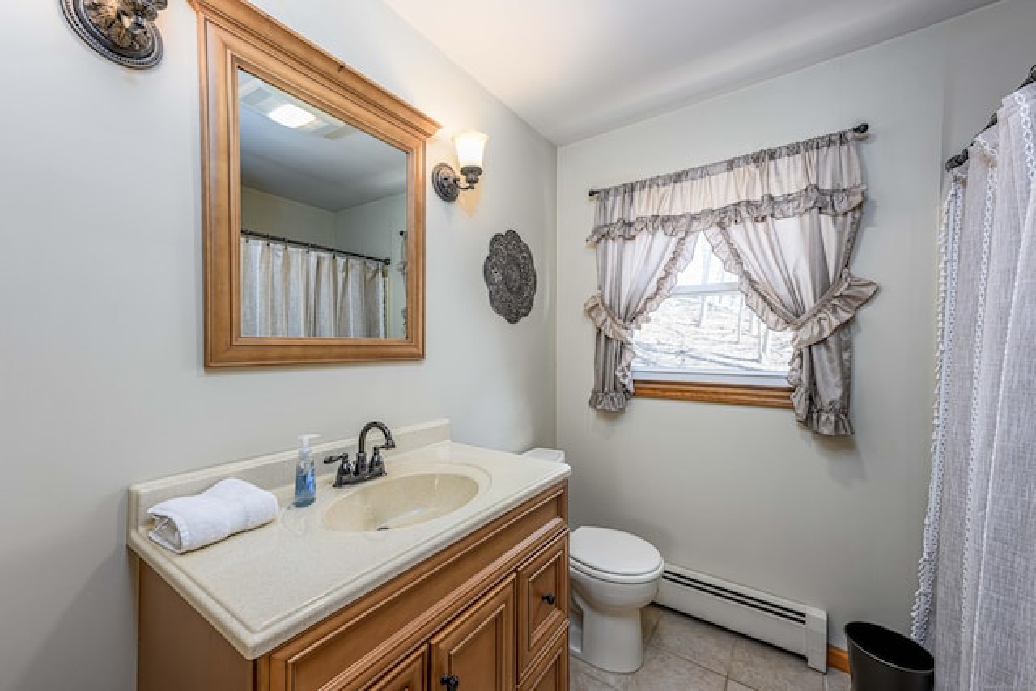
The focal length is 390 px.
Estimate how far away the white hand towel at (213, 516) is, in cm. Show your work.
Opposite edges: (148, 536), (271, 492)
Real span ≈ 27.3 cm
Span in pixels = sqrt((271 - 148)^2 + (536 - 492)^2) = 131 px
Distance from the camera = focal length * real span / span in pixels = 390 * 27.3 / 131 = 81.3 cm
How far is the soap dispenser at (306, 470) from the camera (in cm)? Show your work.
Opposite edges: (308, 434), (304, 507)
Real span ≈ 19.1 cm
Span in pixels = sqrt((308 - 304)^2 + (507 - 434)^2) = 73 px
Distance from the camera = focal length * real span / span in pixels = 390 * 19.1 / 73 = 102.0 cm
